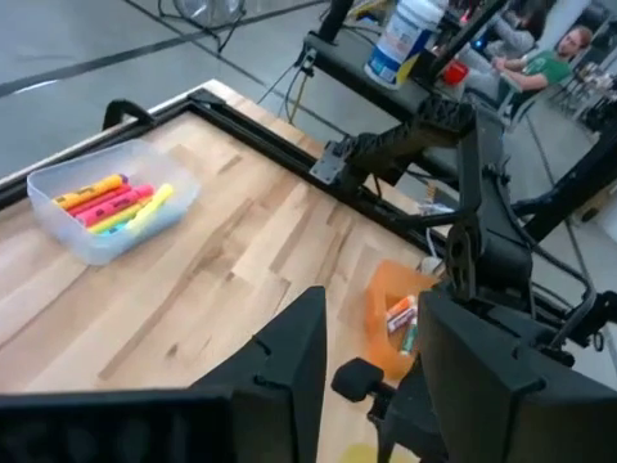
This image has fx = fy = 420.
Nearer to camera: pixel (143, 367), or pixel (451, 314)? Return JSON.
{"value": "pixel (451, 314)"}
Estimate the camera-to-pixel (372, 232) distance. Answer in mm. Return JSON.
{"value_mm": 730}
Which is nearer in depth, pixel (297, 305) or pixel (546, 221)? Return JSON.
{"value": "pixel (297, 305)"}
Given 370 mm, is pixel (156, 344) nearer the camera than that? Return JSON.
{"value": false}
